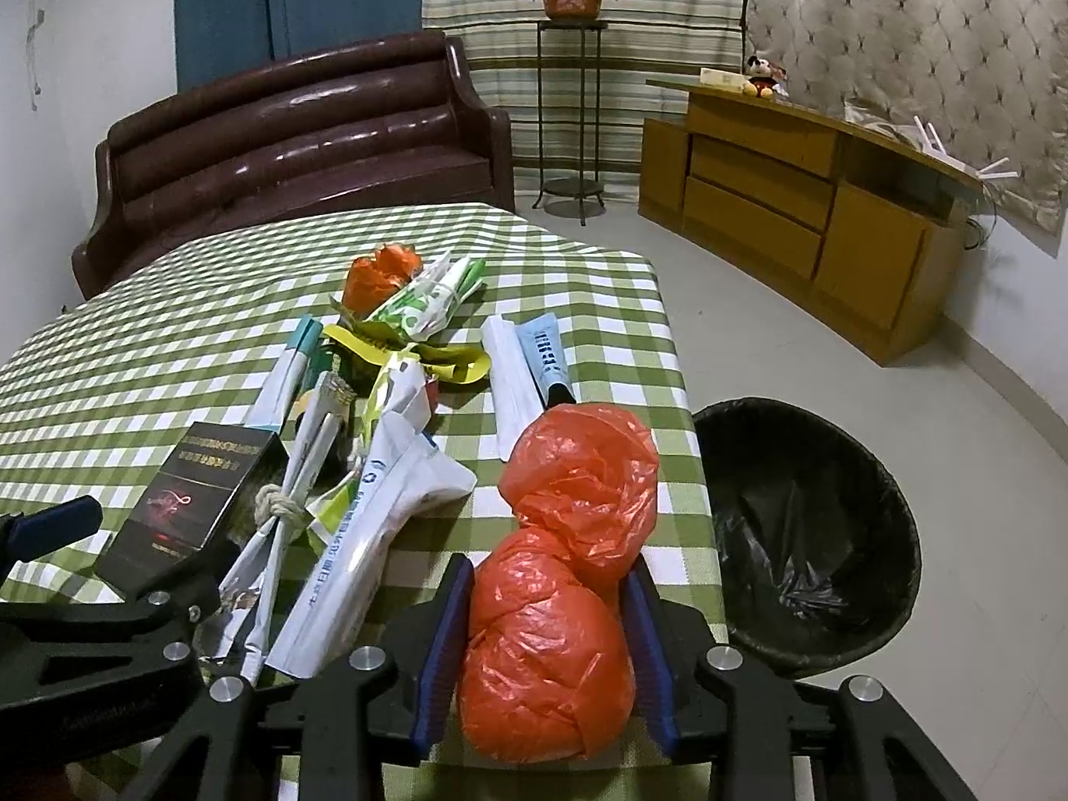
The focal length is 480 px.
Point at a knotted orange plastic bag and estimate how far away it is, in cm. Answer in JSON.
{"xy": [545, 672], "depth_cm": 8.6}
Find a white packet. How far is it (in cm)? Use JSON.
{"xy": [411, 475], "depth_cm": 14.6}
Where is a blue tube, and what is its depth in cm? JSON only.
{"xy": [541, 334], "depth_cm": 22.5}
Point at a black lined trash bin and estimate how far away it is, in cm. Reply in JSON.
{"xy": [818, 545], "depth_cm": 36.3}
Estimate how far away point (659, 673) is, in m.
0.075
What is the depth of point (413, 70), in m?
1.651
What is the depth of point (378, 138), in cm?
167.2
